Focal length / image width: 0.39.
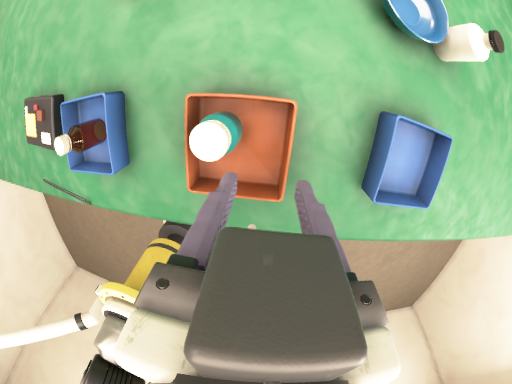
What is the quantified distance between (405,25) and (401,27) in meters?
0.01

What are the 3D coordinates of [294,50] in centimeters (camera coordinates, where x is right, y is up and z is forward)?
(3.9, 14.2, 16.3)

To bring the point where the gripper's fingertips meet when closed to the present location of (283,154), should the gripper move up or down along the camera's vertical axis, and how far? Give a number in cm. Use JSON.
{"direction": "up", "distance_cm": 3.4}

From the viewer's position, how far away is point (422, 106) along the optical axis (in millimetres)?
170

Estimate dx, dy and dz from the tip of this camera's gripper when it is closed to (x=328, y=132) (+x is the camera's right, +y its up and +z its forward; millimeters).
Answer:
(70, 59, 32)

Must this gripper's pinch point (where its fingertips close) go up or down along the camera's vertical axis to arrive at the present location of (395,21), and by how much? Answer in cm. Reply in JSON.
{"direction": "up", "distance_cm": 17.1}

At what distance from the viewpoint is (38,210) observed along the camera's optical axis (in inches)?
48.04

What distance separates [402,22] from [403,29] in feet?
0.05

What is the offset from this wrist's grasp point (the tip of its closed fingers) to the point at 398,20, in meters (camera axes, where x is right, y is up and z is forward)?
(0.133, 0.165, -0.060)

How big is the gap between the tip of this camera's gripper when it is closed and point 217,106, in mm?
99

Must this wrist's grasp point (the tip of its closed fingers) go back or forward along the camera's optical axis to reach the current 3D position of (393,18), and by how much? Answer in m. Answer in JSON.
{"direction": "back", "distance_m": 0.055}

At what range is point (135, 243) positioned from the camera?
140.5 centimetres

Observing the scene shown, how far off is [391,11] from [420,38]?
0.133ft

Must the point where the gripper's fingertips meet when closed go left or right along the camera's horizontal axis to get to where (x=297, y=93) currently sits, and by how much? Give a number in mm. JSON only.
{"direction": "right", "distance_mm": 33}

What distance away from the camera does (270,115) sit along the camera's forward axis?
0.19m

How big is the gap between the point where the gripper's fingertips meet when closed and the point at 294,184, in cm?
7.3

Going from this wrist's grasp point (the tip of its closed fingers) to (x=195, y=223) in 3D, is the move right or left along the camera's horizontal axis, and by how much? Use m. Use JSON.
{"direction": "left", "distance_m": 0.041}

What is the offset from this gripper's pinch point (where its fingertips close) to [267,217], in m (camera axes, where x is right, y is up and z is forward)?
(0.006, -0.039, 0.087)

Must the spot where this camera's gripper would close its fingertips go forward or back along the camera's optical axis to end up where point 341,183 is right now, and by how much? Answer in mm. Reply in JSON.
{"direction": "forward", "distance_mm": 58}

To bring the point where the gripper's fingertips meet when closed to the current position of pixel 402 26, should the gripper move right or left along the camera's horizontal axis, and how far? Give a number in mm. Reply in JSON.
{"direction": "right", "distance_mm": 140}
